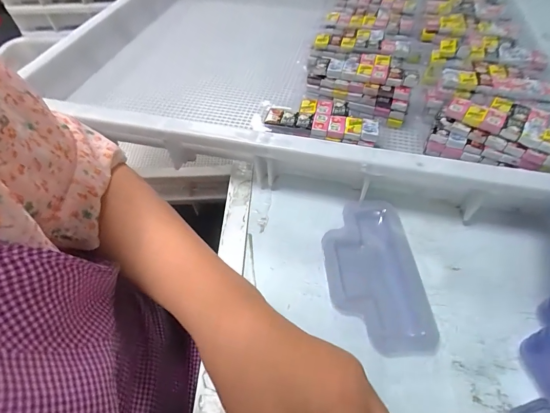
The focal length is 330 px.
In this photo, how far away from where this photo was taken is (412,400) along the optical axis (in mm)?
229

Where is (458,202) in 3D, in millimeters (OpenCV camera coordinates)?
(182, -4, 329)

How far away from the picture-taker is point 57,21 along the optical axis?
79.9 cm

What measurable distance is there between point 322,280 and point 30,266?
0.683 ft

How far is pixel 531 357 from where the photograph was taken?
0.241 meters

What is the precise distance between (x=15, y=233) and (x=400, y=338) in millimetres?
252

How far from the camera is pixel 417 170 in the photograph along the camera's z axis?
28.2 cm

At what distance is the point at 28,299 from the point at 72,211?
0.309 ft

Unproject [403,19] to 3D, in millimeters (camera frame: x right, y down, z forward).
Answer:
(176, -257, 456)

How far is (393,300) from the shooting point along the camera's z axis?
0.271m

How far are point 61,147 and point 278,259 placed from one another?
19.1 cm

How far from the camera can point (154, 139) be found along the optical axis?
1.093 ft

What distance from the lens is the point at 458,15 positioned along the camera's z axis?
0.440m

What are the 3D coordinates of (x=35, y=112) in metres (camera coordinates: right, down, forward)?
(-0.154, -0.060, 0.212)

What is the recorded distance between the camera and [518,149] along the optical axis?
0.303 m

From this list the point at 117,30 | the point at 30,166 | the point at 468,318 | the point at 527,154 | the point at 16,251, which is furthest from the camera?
the point at 117,30

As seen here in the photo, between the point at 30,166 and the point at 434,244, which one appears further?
the point at 434,244

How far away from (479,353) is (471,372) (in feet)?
0.056

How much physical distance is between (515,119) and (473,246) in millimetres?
124

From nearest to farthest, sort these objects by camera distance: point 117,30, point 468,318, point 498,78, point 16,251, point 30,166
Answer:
1. point 16,251
2. point 30,166
3. point 468,318
4. point 498,78
5. point 117,30

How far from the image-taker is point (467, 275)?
29.0 centimetres

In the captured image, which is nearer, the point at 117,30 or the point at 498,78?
the point at 498,78

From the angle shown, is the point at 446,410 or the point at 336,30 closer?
the point at 446,410
